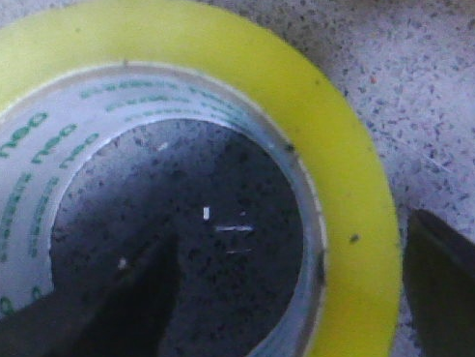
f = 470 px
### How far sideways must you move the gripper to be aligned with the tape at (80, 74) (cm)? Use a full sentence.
The left-right offset of the tape at (80, 74) with respect to the end effector is 3.8 centimeters left.

